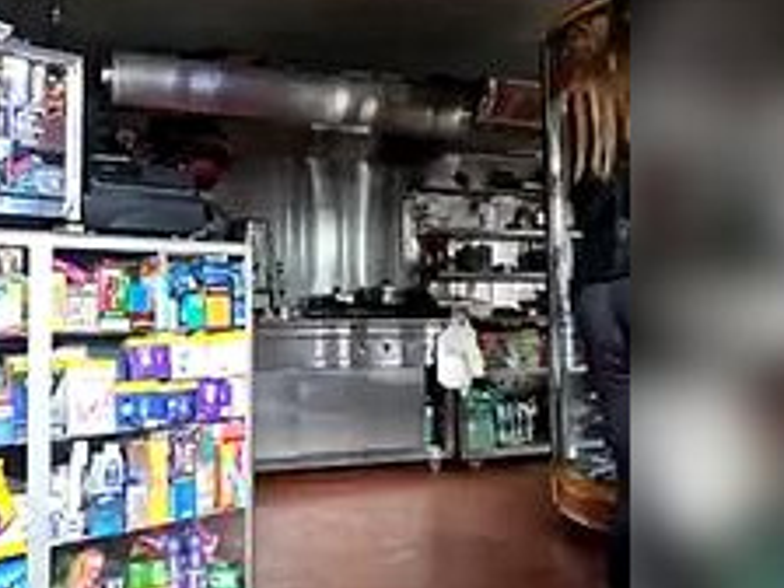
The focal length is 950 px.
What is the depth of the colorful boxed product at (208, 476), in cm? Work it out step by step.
Edge pixels: (207, 426), (206, 514)
Real size: about 24.2 cm
Apparent size = sqrt((207 - 206)^2 + (514 - 426)^2) = 88 px
Depth = focal length * real size / apparent size = 950 * 24.2 / 88 = 261.2 cm
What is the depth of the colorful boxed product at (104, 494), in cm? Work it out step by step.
Edge pixels: (104, 440), (104, 536)
Real size: about 24.8 cm
Apparent size = 536 - 440 = 96 px
Depth = focal length * real size / apparent size = 950 * 24.8 / 96 = 245.4 cm
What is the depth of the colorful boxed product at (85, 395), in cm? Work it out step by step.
Edge pixels: (85, 356), (85, 434)
Real size: about 19.6 cm
Apparent size = 434 - 356 = 78 px
Depth = focal length * real size / apparent size = 950 * 19.6 / 78 = 238.7 cm
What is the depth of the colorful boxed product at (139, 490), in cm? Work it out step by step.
Edge pixels: (137, 439), (137, 528)
Real size: about 23.3 cm
Apparent size = 528 - 439 = 89 px
Depth = focal length * real size / apparent size = 950 * 23.3 / 89 = 248.7 cm
